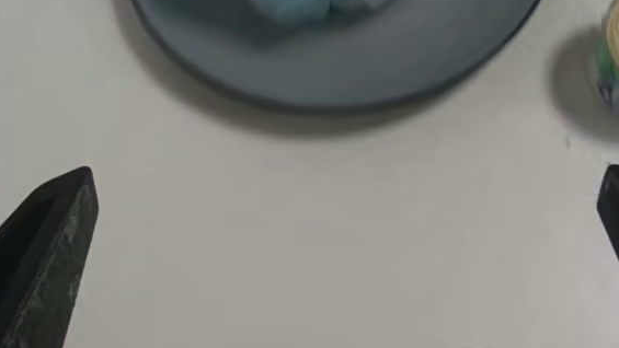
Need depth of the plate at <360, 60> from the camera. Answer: ~358 millimetres
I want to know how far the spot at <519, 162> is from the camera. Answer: ~343 millimetres
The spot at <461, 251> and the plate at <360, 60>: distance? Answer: ~107 millimetres
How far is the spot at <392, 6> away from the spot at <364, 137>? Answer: ~74 millimetres
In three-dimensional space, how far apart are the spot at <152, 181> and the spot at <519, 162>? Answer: ~180 millimetres
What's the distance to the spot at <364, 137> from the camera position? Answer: ~353 millimetres
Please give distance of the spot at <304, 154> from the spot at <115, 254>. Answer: ~104 millimetres
